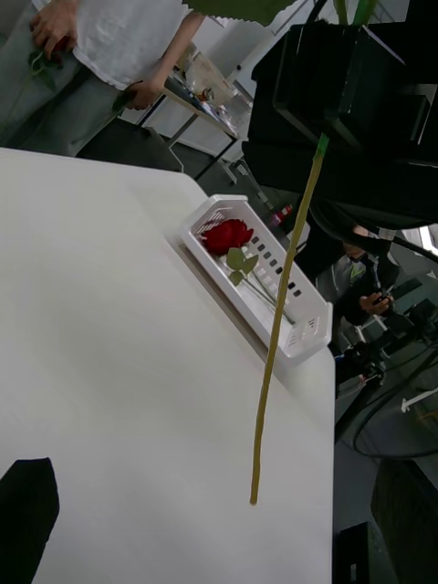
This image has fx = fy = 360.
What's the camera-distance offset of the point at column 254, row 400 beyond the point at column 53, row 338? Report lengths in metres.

Approx. 0.223 m.

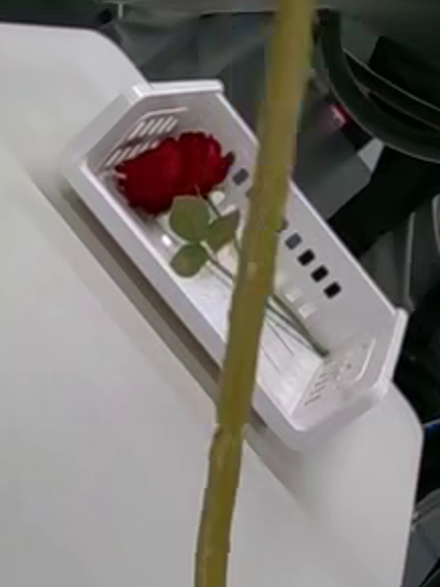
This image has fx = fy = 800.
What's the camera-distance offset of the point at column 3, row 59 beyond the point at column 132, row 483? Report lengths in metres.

Approx. 0.253 m.

